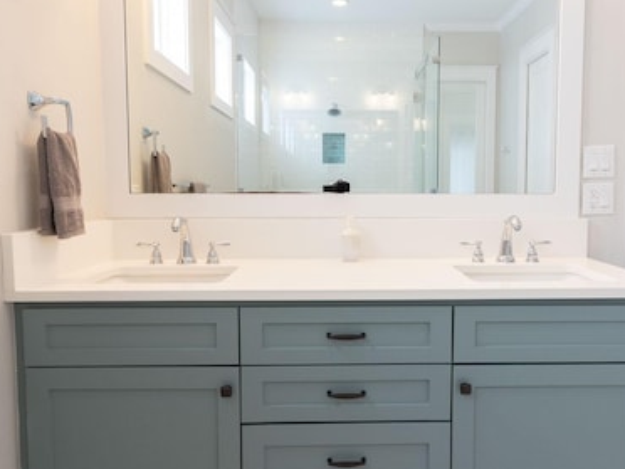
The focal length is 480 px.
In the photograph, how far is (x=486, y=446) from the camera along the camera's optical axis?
4.14 ft

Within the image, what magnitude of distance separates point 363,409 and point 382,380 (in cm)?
9

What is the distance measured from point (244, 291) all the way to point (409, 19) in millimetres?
1146

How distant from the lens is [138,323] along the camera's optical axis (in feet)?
4.28

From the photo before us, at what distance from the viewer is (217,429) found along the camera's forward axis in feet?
4.30

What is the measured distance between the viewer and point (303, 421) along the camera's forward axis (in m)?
1.29

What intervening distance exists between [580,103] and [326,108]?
0.93m

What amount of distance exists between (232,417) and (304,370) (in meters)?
0.22

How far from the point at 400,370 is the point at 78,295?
84 centimetres

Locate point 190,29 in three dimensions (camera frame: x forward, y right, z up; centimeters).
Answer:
(178, -44, 75)

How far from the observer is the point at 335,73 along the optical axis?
1.73 metres

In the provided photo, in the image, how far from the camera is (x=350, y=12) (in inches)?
66.8

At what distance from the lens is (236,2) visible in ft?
5.72

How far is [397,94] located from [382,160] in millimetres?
251

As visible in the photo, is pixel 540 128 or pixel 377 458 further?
pixel 540 128

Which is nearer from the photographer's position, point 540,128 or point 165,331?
point 165,331

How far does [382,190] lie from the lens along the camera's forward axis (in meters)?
1.76

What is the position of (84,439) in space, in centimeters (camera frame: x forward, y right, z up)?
(135, -58, -52)

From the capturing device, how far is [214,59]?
1.76 metres

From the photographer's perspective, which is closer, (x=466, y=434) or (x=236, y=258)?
(x=466, y=434)

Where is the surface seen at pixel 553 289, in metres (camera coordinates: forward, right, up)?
(1.20, 0.63, -0.14)
